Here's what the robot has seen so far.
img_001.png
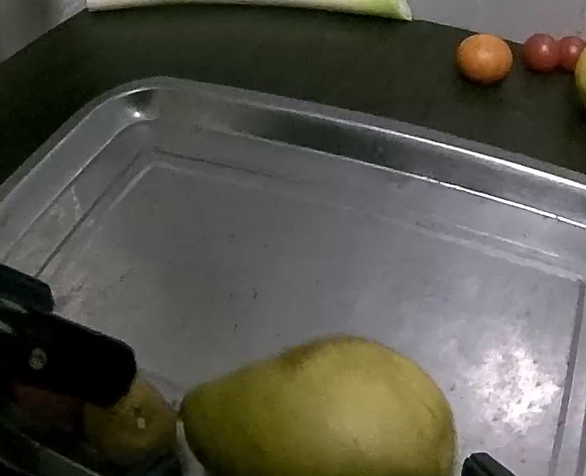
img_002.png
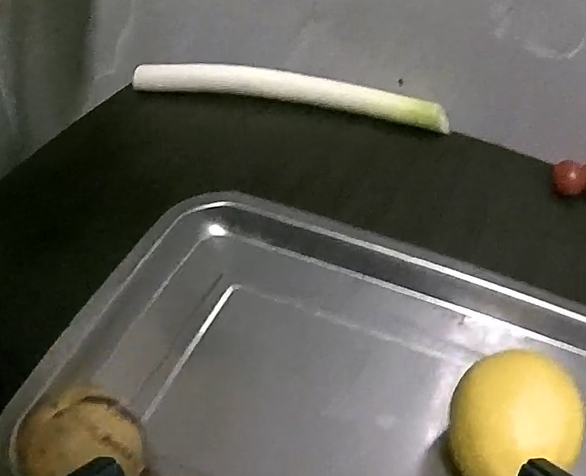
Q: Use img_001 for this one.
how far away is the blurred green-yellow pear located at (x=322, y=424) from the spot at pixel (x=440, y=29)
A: 32.2 centimetres
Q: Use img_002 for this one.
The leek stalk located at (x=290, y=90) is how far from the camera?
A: 43.6 centimetres
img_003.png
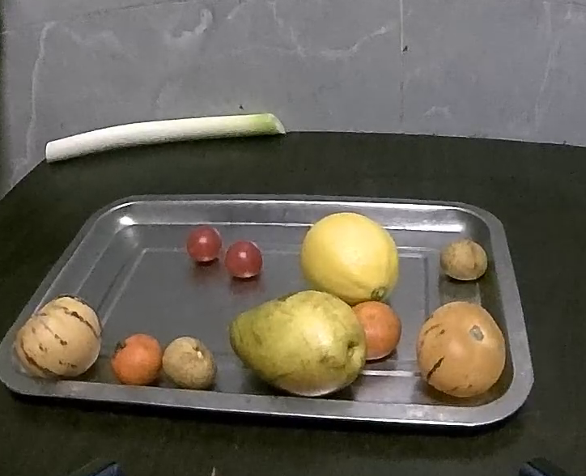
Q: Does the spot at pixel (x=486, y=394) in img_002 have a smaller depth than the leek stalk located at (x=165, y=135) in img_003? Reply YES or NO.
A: YES
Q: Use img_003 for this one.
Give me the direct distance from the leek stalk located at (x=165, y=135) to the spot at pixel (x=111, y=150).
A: 6.0 centimetres
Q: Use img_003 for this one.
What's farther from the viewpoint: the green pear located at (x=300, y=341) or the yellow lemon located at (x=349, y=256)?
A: the yellow lemon
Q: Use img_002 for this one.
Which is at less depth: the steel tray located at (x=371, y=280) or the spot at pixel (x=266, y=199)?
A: the steel tray located at (x=371, y=280)
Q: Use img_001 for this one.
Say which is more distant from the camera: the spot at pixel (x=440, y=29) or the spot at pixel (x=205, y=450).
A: the spot at pixel (x=440, y=29)
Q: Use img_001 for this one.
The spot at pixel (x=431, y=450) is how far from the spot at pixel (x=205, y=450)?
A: 5.5 centimetres
